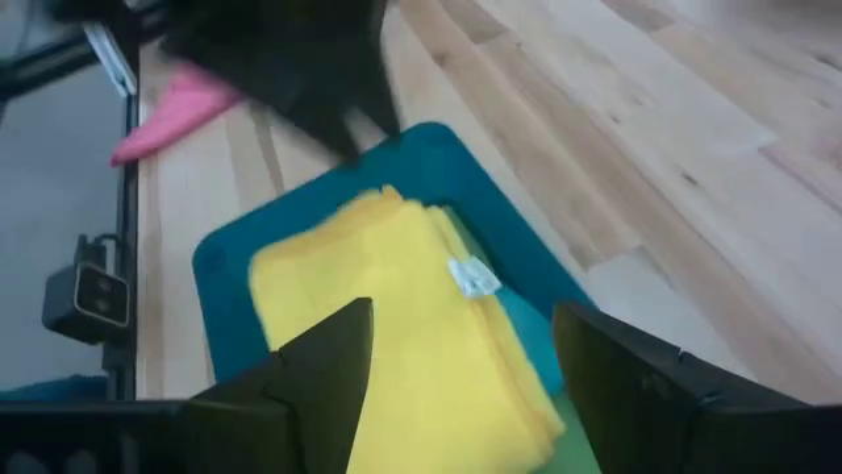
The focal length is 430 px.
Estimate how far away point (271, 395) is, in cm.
5.9
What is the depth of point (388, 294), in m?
0.204
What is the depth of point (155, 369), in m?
0.306
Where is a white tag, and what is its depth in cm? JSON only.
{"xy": [478, 282], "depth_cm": 20.2}
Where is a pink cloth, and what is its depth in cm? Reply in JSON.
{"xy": [198, 98], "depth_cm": 45.9}
